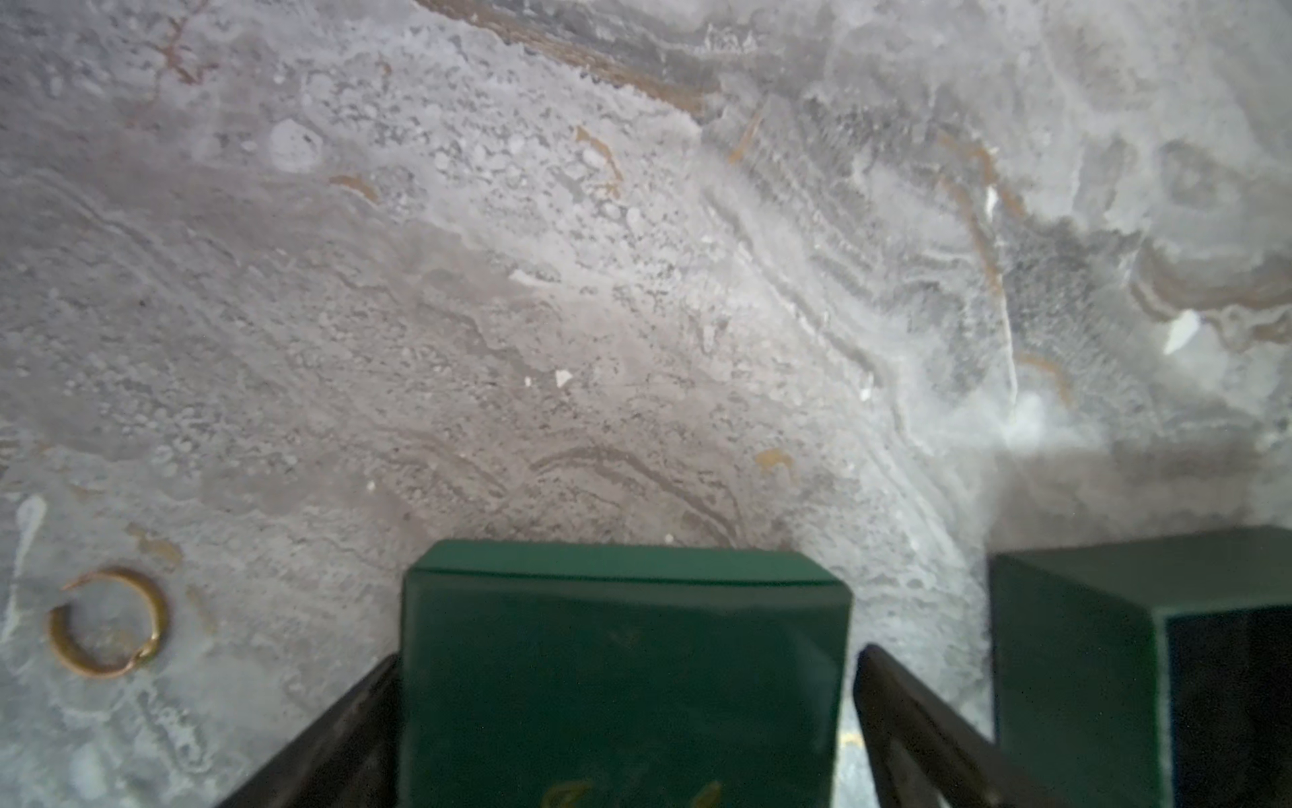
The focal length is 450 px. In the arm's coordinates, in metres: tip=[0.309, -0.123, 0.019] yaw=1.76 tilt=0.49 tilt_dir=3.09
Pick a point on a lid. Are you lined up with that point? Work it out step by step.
Lid: at (623, 608)
Spot straight below the gripper: (634, 669)
Offset right in the image ~ -0.004 m
Offset up in the image ~ 0.019 m
Image right, in the arm's axes = (cos(yaw), sin(yaw)) = (cos(1.76), sin(1.76)) = (-0.188, 0.982)
Image up, in the arm's axes = (-sin(yaw), cos(yaw)) = (-0.982, -0.188)
Move = offset right * image right + offset up * image up = -0.004 * (-0.188, 0.982) + 0.019 * (-0.982, -0.188) = (-0.018, -0.007) m
Target = tip + move = (0.309, -0.123) + (-0.018, -0.007) = (0.291, -0.130) m
Length of the move = sqrt((-0.018)**2 + (-0.007)**2) = 0.019 m
Lined up (within 0.02 m)? 0.019 < 0.02, so yes
